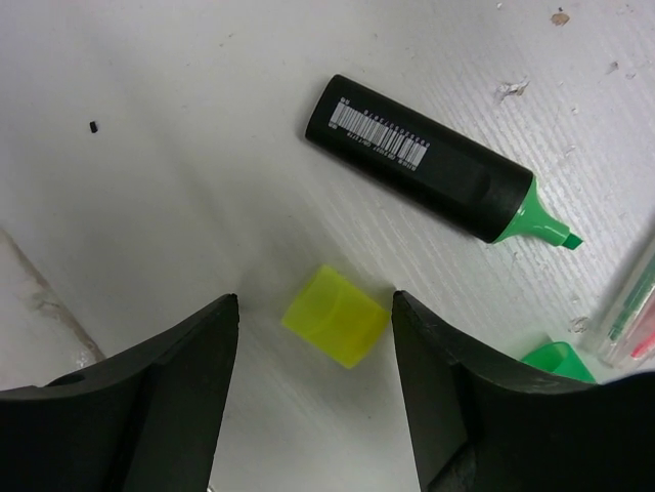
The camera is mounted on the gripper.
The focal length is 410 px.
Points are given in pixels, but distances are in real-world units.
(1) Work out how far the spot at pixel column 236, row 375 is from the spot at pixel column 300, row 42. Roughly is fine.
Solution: 125 mm.
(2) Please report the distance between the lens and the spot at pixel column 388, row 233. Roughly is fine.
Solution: 147 mm.
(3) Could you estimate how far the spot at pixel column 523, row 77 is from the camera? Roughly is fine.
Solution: 137 mm.
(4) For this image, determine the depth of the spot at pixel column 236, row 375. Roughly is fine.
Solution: 158 mm.
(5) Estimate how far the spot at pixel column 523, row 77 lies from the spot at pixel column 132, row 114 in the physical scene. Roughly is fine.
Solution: 137 mm.
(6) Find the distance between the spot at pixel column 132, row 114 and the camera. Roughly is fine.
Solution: 143 mm.
